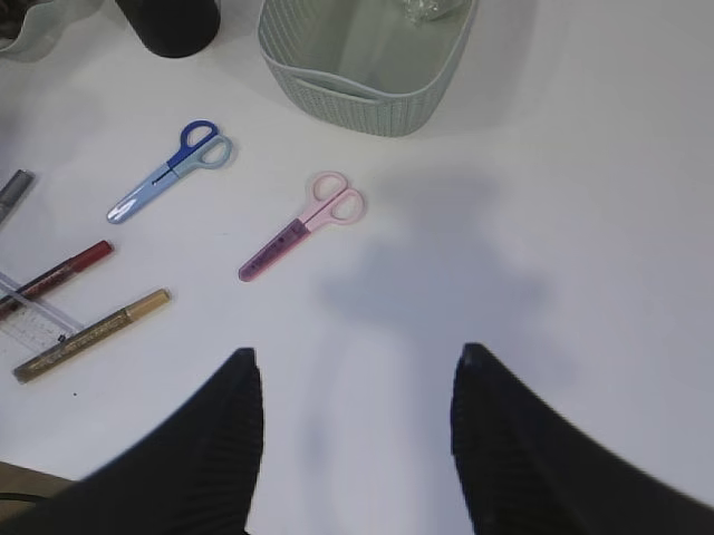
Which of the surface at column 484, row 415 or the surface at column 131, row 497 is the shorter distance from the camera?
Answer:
The surface at column 131, row 497.
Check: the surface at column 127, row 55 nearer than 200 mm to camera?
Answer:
No.
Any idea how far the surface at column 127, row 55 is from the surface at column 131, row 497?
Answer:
544 mm.
